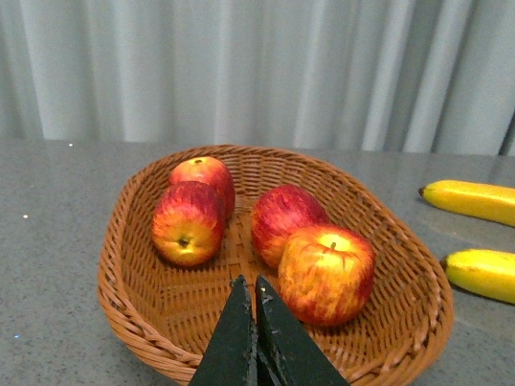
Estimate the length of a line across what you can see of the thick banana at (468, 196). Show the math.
Actual span ≈ 4.0 cm
Endpoints: (466, 214), (471, 182)
Span in the image = √((471 − 466)² + (214 − 182)²) = 32 px
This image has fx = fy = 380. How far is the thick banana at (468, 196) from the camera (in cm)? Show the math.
Depth = focal length × actual span ÷ span in the image = 380 × 4.0 ÷ 32 = 47.5 cm
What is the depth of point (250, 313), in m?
0.082
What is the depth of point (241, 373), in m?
0.066
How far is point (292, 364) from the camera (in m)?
0.067
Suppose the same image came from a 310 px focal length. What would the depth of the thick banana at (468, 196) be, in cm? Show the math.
Depth = focal length × actual span ÷ span in the image = 310 × 4.0 ÷ 32 = 38.8 cm
